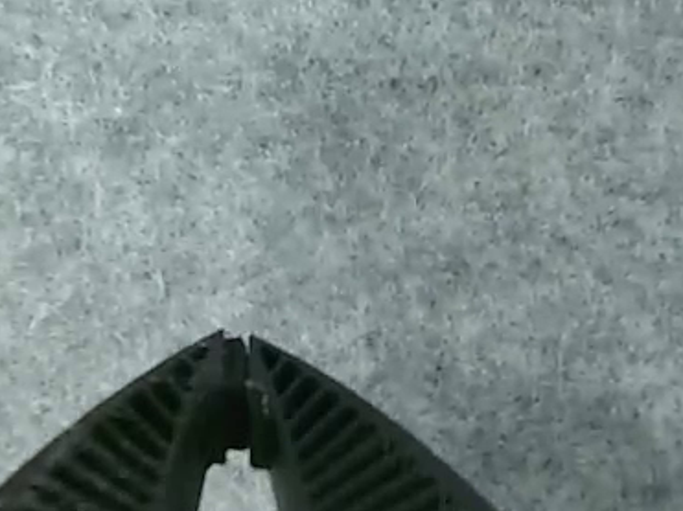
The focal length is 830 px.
**Question:** how far the spot at pixel [378, 214] from the spot at pixel [558, 491]
Measure in cm.
**Answer:** approx. 5.8 cm

**Question:** From this vantage point, how far off is the spot at pixel [378, 214]? Measure in cm.
**Answer:** approx. 14.7 cm

**Question:** distance from camera to the spot at pixel [251, 263]? Measure in cm.
**Answer:** approx. 14.6 cm

**Question:** Judging by depth only, is the spot at pixel [463, 488] nearer to the viewer than the spot at pixel [411, 230]? Reply YES or NO.
**Answer:** YES

**Question:** If you stretched a string from the spot at pixel [411, 230] straight to the spot at pixel [463, 488], how long would it be? Measure in cm.
**Answer:** approx. 5.8 cm

**Question:** i need the depth for the spot at pixel [558, 491]
Measure in cm.
**Answer:** approx. 14.9 cm

